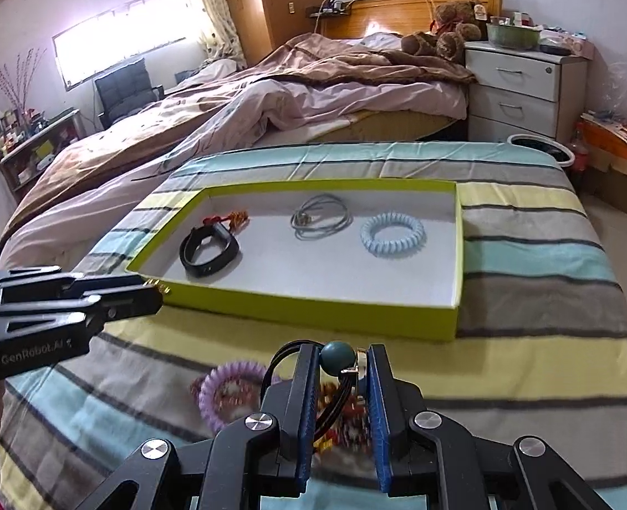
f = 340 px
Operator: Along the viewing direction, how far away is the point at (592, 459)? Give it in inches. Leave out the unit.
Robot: 4.3
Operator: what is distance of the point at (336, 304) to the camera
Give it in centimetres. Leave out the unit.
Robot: 20.3
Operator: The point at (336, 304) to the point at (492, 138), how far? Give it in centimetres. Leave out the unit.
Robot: 127.6
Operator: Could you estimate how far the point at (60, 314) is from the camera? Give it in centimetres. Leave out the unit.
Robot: 12.9
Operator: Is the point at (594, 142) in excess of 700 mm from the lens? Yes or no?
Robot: Yes.
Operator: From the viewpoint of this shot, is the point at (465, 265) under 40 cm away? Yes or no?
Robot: Yes.
